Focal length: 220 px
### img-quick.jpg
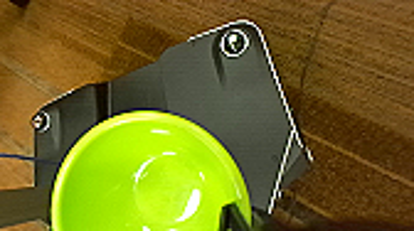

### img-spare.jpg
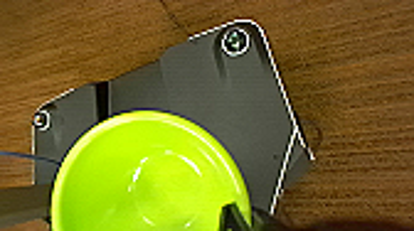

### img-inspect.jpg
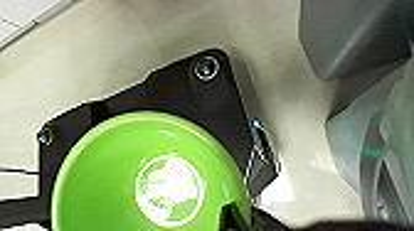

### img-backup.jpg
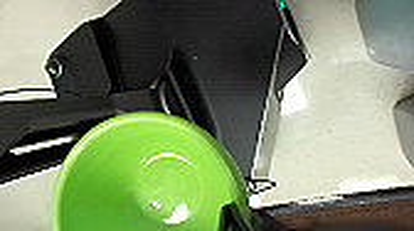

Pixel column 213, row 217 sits 173 mm from the camera.
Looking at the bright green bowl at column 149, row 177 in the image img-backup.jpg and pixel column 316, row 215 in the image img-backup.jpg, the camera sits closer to the bright green bowl at column 149, row 177 in the image img-backup.jpg.
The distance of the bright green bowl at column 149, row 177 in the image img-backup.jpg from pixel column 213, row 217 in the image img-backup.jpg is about 62 mm.
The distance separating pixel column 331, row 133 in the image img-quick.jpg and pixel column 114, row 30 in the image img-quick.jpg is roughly 847 mm.
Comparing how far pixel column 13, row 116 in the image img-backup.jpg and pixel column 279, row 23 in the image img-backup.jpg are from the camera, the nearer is pixel column 13, row 116 in the image img-backup.jpg.
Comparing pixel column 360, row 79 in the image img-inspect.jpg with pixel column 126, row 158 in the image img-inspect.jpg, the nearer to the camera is pixel column 126, row 158 in the image img-inspect.jpg.
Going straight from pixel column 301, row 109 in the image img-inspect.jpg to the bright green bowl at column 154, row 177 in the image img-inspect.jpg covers 610 mm.
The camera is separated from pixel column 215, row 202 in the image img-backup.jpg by 173 mm.
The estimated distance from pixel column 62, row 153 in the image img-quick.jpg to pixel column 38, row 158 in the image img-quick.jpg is 74 mm.
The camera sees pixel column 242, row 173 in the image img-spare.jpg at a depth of 384 mm.
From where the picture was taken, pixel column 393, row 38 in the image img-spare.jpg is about 559 mm away.
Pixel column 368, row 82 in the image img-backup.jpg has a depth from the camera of 603 mm.
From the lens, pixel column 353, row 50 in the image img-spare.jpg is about 596 mm away.
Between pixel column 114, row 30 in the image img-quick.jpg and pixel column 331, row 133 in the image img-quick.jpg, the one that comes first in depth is pixel column 331, row 133 in the image img-quick.jpg.
